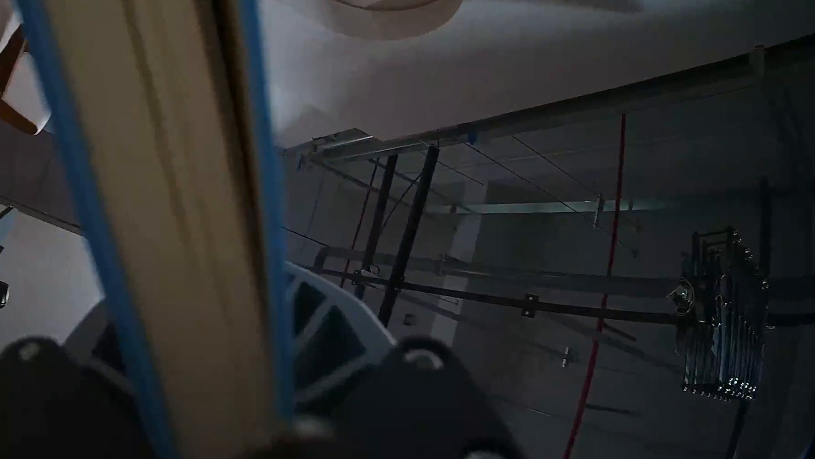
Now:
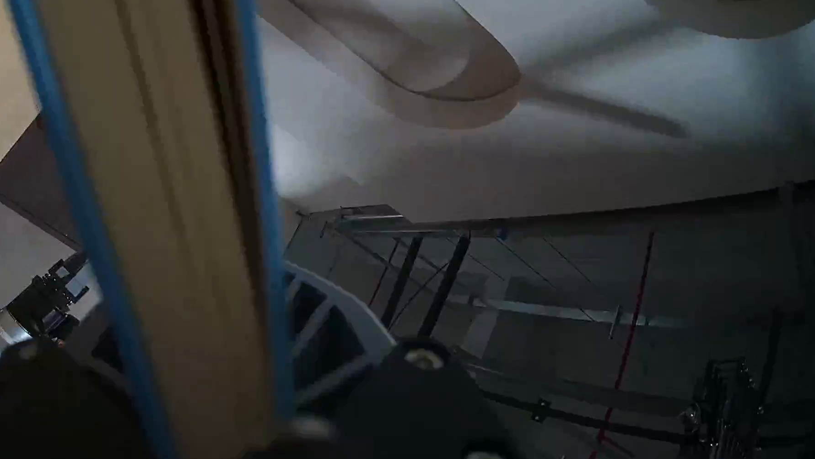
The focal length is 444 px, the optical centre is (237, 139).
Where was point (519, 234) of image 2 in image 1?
[487, 136]
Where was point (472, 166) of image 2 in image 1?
[429, 74]
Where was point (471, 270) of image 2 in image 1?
[449, 180]
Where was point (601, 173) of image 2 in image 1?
[559, 62]
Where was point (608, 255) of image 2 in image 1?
[581, 146]
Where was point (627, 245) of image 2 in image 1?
[599, 133]
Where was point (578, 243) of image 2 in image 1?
[549, 137]
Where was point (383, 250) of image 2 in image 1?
[361, 174]
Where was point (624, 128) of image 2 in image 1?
[575, 11]
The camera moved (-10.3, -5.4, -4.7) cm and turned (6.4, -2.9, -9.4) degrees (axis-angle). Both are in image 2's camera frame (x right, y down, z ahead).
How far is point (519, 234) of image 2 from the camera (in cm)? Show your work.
Match in image 1: (487, 136)
Lens distortion: too large to triangulate
Depth by eye ≈ 254.9 cm
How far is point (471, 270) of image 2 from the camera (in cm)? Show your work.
Match in image 1: (449, 180)
Lens distortion: too large to triangulate
Depth by eye ≈ 466.2 cm
